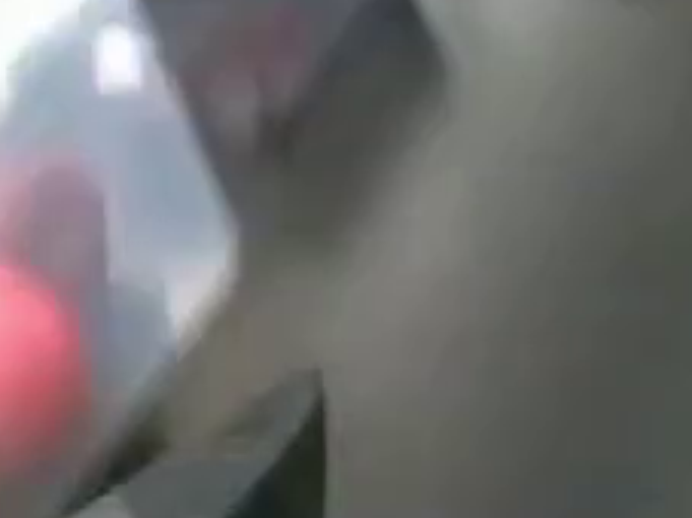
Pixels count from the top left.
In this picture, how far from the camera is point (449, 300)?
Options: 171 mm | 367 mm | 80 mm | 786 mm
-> 367 mm
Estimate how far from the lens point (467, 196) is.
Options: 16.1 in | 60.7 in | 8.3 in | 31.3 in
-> 16.1 in
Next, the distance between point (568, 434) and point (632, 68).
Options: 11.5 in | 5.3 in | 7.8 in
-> 7.8 in
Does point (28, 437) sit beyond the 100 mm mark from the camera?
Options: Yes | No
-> Yes
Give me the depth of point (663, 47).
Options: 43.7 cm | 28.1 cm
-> 43.7 cm
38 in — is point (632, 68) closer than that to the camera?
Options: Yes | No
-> Yes
